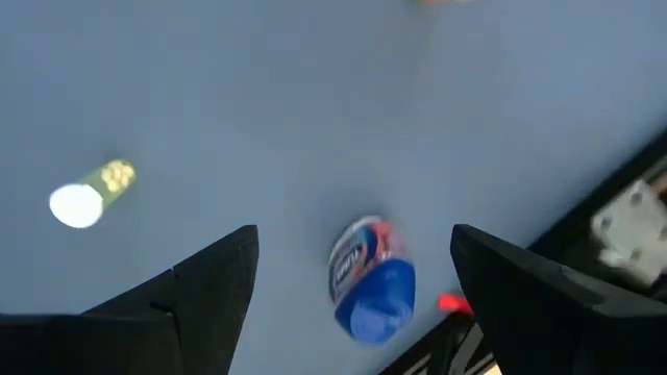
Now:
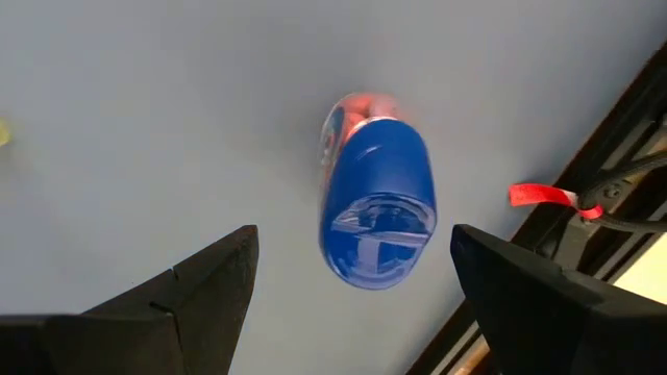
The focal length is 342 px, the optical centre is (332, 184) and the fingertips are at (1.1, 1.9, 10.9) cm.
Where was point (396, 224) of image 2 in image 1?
[390, 309]
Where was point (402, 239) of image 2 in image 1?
[391, 320]
